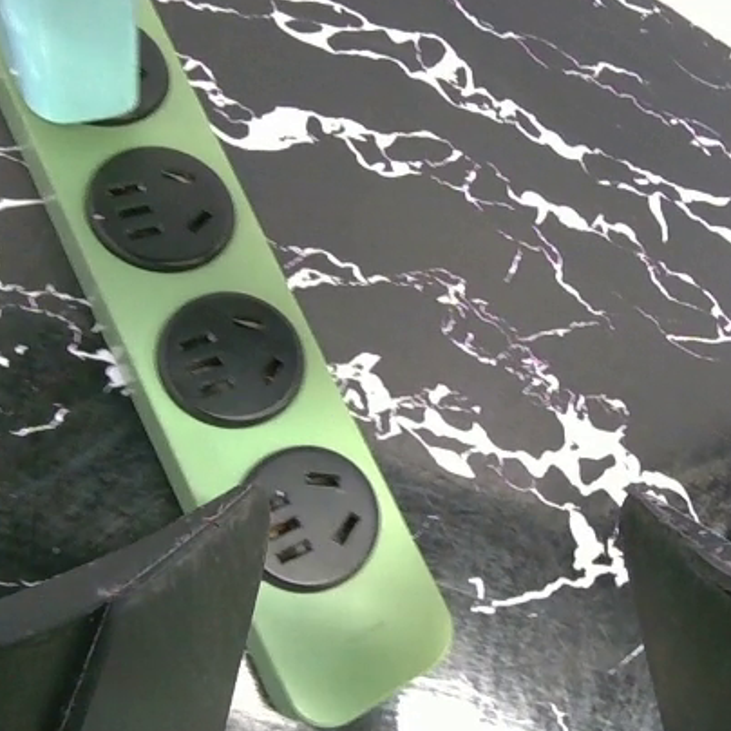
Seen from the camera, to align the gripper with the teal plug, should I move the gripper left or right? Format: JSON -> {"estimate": "left"}
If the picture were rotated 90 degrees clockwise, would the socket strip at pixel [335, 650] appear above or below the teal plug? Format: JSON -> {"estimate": "below"}
